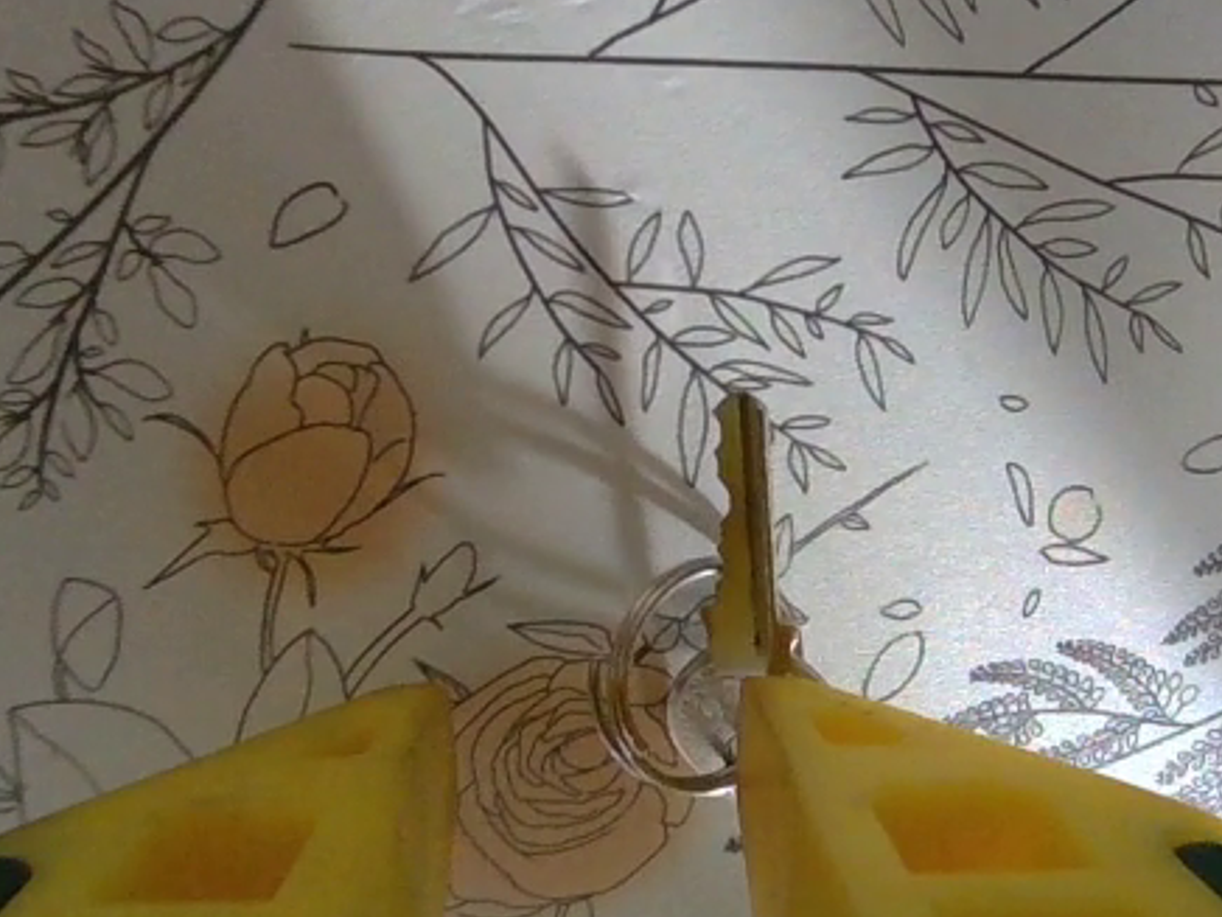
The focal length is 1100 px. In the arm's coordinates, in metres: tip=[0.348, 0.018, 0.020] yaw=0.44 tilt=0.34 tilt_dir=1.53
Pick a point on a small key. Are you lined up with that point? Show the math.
Small key: at (741, 489)
Spot straight below the gripper: (583, 690)
Gap right in the picture ≈ 0.015 m
Gap up in the picture ≈ 0.018 m
Picture right, in the arm's axes = (cos(yaw), sin(yaw)) = (cos(0.44), sin(0.44)) = (0.905, 0.426)
Picture up, in the arm's axes = (-sin(yaw), cos(yaw)) = (-0.426, 0.905)
Move = gap right × picture right + gap up × picture up = 0.015 × (0.905, 0.426) + 0.018 × (-0.426, 0.905) = (0.006, 0.023) m
Goal = tip + move = (0.348, 0.018) + (0.006, 0.023) = (0.354, 0.041) m
Distance to move = √(0.006² + 0.023²) = 0.024 m
Lined up (within 0.02 m)? 0.024 ≥ 0.02, so no
